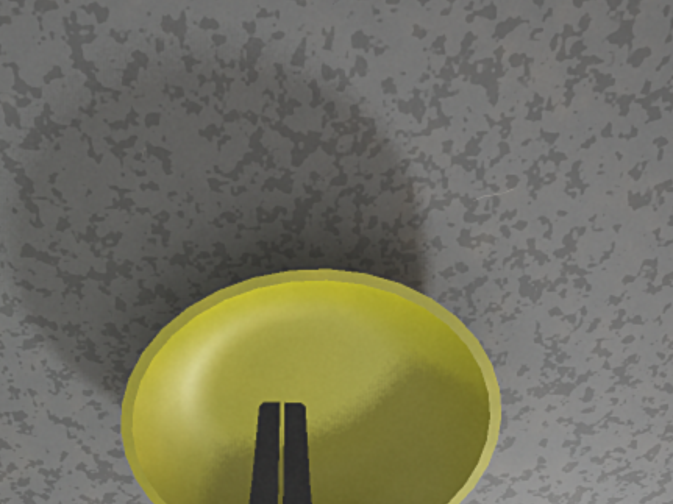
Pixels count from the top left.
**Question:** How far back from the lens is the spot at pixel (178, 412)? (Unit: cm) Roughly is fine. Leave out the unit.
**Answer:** 19

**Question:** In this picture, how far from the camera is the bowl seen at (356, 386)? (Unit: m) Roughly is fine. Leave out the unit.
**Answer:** 0.19

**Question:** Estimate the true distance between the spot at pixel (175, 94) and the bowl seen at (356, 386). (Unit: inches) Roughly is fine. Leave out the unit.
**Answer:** 4

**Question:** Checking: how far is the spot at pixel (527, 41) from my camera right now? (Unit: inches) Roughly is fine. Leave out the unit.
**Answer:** 6

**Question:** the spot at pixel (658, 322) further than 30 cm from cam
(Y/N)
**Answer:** N

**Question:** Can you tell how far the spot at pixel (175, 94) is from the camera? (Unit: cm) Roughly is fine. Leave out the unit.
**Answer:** 15

